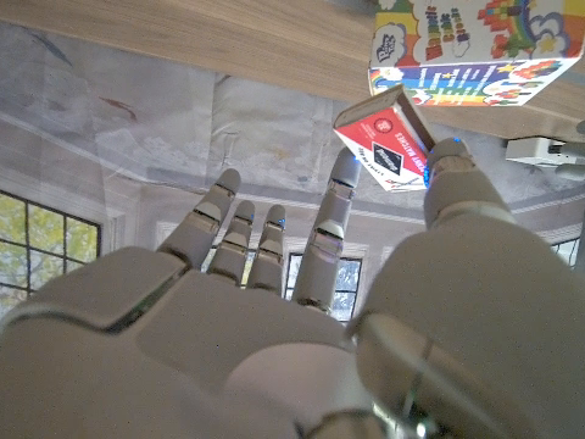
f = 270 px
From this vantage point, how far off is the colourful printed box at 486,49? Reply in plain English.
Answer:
Close to 0.194m.
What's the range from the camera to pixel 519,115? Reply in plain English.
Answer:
Depth: 0.547m.
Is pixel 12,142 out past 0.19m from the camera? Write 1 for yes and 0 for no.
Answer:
1
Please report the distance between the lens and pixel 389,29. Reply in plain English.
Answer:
Pixel 389,29 sits about 0.214m away.
